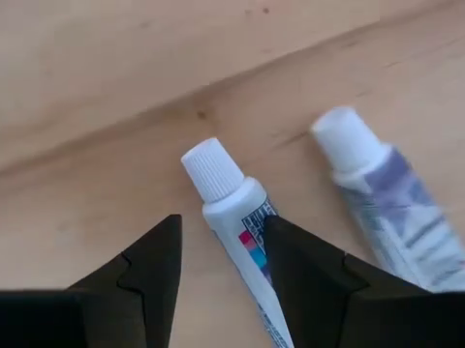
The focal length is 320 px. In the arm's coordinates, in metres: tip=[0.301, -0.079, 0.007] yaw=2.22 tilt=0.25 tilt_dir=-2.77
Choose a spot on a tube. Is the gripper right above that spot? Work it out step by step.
Tube: at (422, 254)
Going straight down, the gripper lands at: (224, 231)
Offset right in the picture ~ 0.074 m
Offset up in the picture ~ -0.011 m
Picture right, in the arm's axes = (cos(yaw), sin(yaw)) = (cos(2.22), sin(2.22)) = (-0.605, 0.797)
Picture up, in the arm's axes = (-sin(yaw), cos(yaw)) = (-0.797, -0.605)
Move = offset right * picture right + offset up * picture up = 0.074 * (-0.605, 0.797) + (-0.011) * (-0.797, -0.605) = (-0.036, 0.066) m
Goal = tip + move = (0.301, -0.079) + (-0.036, 0.066) = (0.265, -0.013) m
Length of the move = sqrt((-0.036)**2 + 0.066**2) = 0.075 m
Lined up (within 0.02 m)? 0.075 >= 0.02, so no
